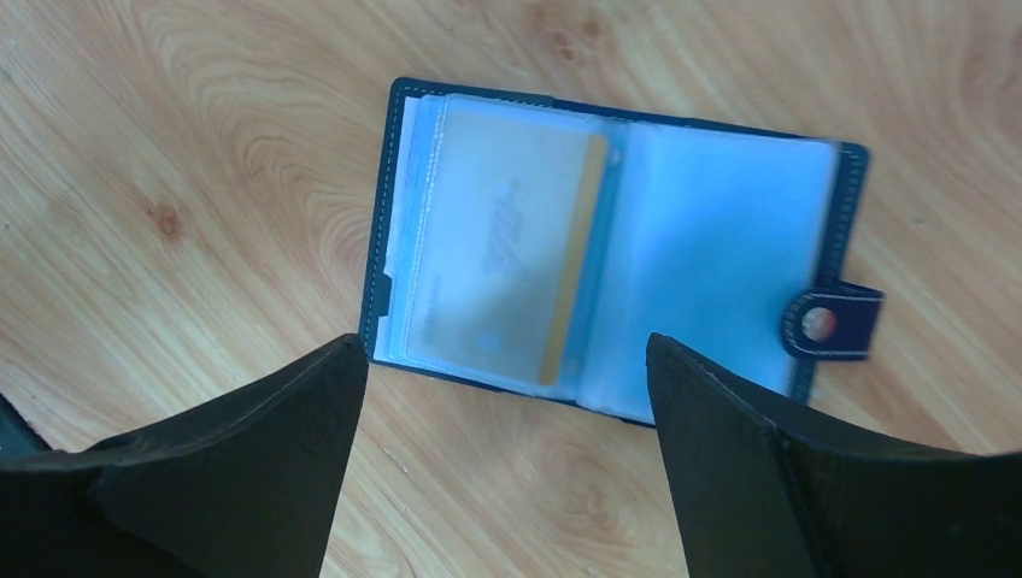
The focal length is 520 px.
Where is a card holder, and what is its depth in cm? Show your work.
Position in the image: (587, 228)
Endpoints: (376, 226), (878, 303)
Apparent size = √((878 - 376)² + (303 - 226)²) = 508 px
Actual size ≈ 16.3 cm
Depth = focal length × actual size / apparent size = 520 × 16.3 / 508 = 16.7 cm
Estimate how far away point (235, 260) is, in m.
0.202
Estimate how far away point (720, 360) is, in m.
0.161
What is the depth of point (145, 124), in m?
0.200
